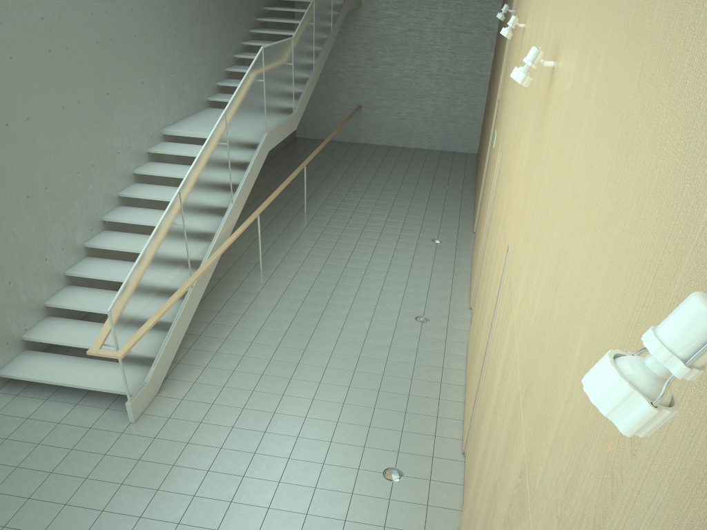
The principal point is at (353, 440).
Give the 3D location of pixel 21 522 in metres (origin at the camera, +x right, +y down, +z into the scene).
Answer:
(-2.61, 0.65, 4.60)

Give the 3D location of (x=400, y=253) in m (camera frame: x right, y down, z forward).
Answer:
(0.75, -2.98, 9.34)

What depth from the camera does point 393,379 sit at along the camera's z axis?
21.2 ft

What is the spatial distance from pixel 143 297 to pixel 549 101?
387cm

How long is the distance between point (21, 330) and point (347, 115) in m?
11.6

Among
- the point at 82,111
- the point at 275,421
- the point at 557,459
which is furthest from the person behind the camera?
the point at 82,111

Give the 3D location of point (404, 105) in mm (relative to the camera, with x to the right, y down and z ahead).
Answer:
(1248, -8232, 14426)

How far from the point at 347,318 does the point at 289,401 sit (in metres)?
1.97

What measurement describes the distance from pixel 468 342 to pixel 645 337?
650 centimetres

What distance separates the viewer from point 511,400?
114 inches

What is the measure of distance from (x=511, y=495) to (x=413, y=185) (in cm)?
1130

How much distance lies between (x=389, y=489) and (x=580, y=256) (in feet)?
11.1

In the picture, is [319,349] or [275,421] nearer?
[275,421]

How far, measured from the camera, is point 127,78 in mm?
7402

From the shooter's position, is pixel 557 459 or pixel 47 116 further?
pixel 47 116

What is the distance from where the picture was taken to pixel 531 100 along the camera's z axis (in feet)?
13.1

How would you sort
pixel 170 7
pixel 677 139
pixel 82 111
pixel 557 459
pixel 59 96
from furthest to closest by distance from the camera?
1. pixel 170 7
2. pixel 82 111
3. pixel 59 96
4. pixel 557 459
5. pixel 677 139

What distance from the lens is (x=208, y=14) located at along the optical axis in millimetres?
9341

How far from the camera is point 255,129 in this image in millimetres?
7789

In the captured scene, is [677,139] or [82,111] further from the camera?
[82,111]

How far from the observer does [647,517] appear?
106cm

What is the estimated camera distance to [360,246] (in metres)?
9.49

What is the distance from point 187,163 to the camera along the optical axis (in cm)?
938
